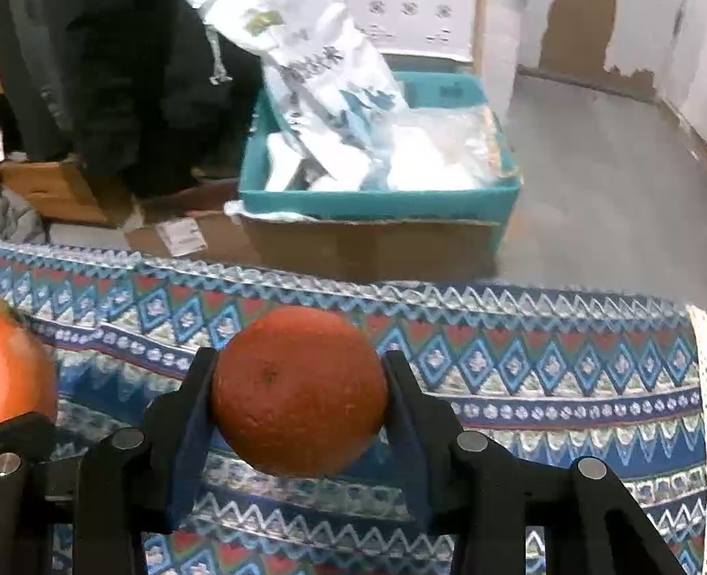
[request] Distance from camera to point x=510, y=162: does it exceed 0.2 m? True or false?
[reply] True.
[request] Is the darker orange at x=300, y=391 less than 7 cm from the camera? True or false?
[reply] False.
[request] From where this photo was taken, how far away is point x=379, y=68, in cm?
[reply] 57.1 cm.
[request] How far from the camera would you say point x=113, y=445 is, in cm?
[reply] 7.0 cm.
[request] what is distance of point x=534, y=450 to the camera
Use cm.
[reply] 30.8 cm.
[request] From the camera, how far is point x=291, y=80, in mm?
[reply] 474 mm.
